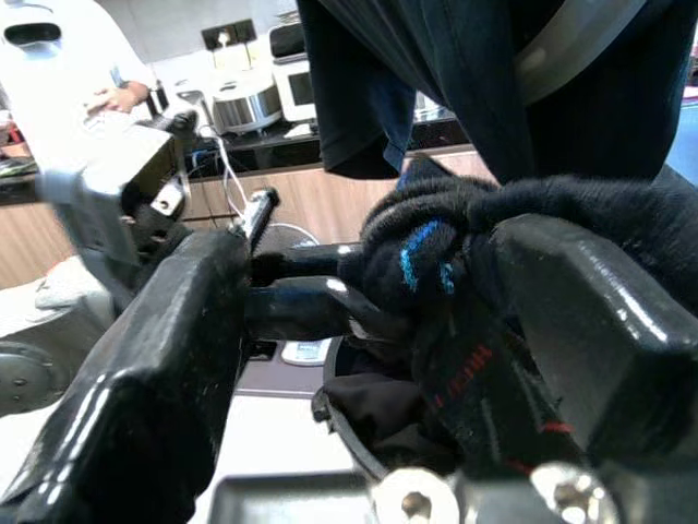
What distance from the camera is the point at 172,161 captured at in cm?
17.0

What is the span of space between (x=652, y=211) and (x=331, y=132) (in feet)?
1.549

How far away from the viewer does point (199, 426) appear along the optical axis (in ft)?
0.208

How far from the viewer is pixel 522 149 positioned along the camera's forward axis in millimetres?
249

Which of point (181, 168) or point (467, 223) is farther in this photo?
point (181, 168)

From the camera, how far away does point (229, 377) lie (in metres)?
0.077

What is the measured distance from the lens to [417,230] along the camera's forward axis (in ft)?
0.360

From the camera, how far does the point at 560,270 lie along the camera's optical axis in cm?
7.2

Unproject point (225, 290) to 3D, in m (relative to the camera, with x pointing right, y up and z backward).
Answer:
(-0.022, -0.006, -0.078)

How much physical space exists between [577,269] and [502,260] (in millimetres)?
23

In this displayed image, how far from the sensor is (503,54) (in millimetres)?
231

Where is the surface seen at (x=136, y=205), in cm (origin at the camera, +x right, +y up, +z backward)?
(-7.1, 1.7, -14.8)

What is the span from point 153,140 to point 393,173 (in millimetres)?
408

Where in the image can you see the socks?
[436,246]

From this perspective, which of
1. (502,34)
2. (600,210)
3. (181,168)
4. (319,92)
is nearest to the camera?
(600,210)

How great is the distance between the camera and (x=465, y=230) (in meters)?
0.105

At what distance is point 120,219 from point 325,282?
76 millimetres

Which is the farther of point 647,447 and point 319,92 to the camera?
point 319,92
